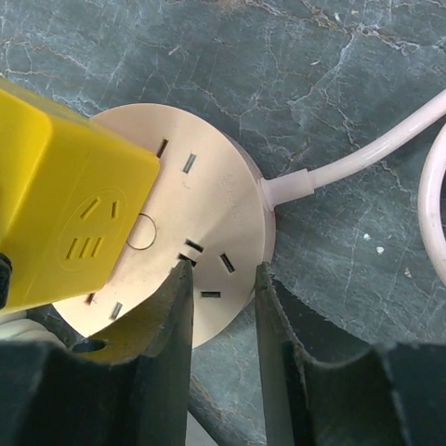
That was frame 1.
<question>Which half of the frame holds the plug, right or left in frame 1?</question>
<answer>left</answer>
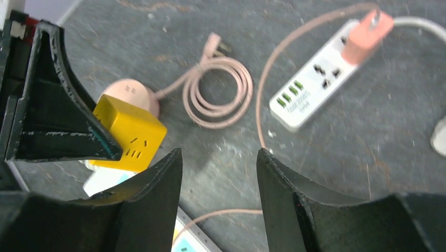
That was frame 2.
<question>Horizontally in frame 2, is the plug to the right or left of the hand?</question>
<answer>right</answer>
